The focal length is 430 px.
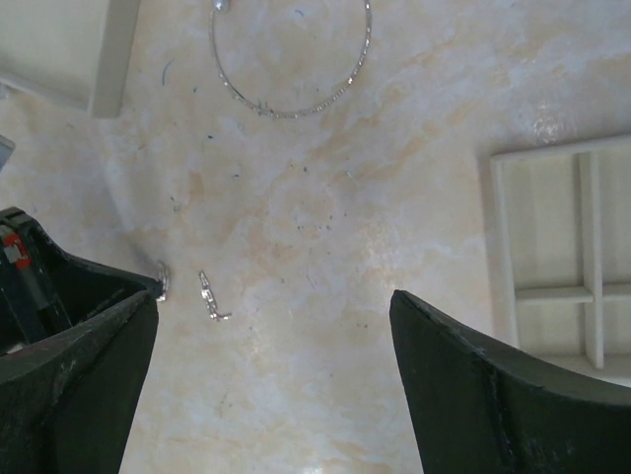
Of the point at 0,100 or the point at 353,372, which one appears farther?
the point at 0,100

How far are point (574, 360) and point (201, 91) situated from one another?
30.2 centimetres

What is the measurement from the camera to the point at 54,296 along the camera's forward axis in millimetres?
245

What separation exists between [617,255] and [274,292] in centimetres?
21.7

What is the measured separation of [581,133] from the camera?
24.8 centimetres

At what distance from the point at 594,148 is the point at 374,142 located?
11.8 centimetres

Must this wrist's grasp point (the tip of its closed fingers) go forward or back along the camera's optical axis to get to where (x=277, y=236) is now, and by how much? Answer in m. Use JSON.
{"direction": "forward", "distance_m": 0.164}

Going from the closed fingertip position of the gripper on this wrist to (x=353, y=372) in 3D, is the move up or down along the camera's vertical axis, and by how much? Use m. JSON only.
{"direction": "down", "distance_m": 0.080}

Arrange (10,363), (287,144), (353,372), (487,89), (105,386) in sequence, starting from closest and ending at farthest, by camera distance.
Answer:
(10,363) < (105,386) < (487,89) < (287,144) < (353,372)

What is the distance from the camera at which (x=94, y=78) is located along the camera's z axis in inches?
11.44

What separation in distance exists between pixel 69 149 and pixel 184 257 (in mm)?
137

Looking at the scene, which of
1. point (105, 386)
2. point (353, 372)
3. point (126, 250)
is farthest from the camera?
point (126, 250)

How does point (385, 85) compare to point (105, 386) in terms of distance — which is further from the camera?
point (385, 85)

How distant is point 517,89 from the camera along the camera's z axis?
0.25 m

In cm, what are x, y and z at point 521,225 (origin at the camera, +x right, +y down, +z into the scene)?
(12.3, -0.7, 26.5)

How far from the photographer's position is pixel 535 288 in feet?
0.89

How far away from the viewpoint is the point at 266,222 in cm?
31.2

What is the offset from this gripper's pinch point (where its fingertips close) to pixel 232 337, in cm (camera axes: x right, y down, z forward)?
(-5.3, 6.0, 19.5)

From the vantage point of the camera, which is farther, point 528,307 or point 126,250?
point 126,250

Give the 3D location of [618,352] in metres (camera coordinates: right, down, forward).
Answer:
(0.180, 0.068, 0.264)

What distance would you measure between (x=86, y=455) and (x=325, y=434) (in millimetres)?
278

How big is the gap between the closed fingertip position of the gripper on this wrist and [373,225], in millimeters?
156

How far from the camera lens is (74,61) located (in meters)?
0.32

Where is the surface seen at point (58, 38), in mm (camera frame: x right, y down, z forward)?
(-205, -159, 324)

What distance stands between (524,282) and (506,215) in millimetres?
44

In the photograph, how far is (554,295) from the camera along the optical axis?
25.9 centimetres

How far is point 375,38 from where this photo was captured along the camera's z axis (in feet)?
0.87
